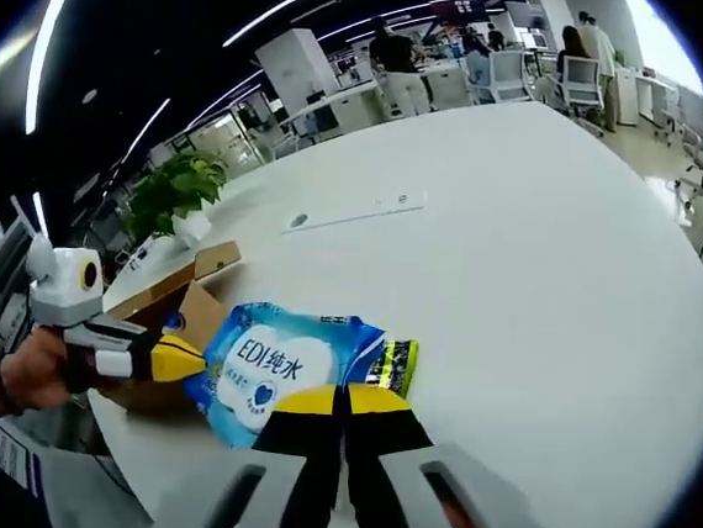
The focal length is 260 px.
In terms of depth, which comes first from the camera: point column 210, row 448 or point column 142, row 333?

point column 142, row 333

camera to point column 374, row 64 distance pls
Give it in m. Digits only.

1.995

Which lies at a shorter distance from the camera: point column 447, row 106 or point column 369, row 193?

point column 369, row 193

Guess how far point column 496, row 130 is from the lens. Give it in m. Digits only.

0.505

